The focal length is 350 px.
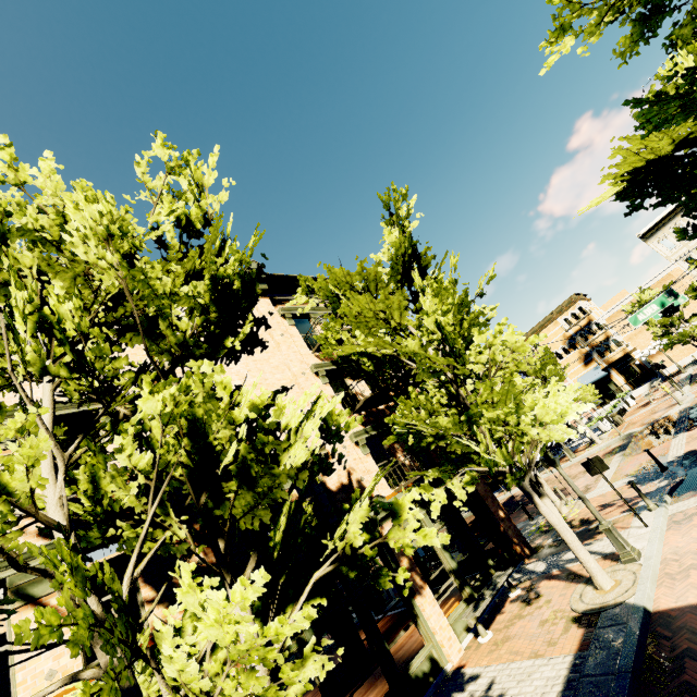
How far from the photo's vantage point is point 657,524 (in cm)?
905

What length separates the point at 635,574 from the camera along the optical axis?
7605 millimetres

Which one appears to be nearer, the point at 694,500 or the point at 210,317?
the point at 210,317

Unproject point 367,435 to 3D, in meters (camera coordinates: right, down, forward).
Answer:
(0.68, 3.07, 12.34)

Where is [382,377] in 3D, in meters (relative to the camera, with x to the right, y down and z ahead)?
(1.26, 1.06, 12.79)

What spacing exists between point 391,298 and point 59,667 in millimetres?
9618

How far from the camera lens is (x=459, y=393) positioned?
9352 mm

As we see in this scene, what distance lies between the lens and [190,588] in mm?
2848

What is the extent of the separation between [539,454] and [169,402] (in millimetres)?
8877

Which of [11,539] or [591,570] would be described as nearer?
[11,539]

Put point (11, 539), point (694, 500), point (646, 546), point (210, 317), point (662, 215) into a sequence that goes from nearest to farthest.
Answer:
1. point (11, 539)
2. point (210, 317)
3. point (646, 546)
4. point (694, 500)
5. point (662, 215)

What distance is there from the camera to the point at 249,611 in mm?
4035

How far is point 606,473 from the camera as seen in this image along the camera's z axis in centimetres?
1700

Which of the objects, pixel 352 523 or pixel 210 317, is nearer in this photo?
pixel 352 523

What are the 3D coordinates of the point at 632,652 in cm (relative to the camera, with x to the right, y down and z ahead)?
(462, 496, 568)

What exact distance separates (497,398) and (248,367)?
7.83m

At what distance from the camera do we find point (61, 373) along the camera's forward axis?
3969 mm

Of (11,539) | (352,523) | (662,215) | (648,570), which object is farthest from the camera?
(662,215)

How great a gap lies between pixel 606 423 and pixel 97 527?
31936 mm

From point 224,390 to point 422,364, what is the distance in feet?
44.3

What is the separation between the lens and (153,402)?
351cm

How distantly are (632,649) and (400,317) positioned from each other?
776cm

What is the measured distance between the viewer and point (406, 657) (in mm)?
10602
